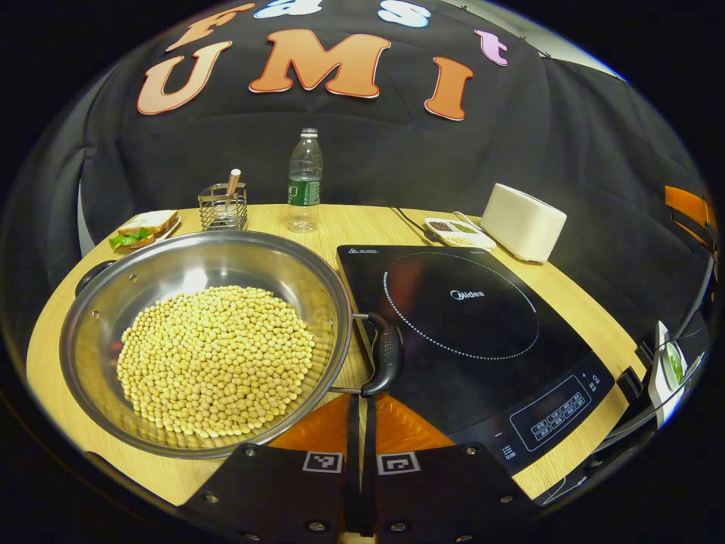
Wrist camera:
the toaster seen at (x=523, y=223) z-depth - 46.8cm.
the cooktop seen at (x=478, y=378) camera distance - 16.6cm.
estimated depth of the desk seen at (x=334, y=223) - 55.1cm.
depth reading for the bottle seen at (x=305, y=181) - 41.9cm.
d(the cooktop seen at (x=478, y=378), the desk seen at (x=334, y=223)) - 47.7cm.
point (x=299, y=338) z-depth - 21.8cm.
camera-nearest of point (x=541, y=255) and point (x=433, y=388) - Point (x=433, y=388).
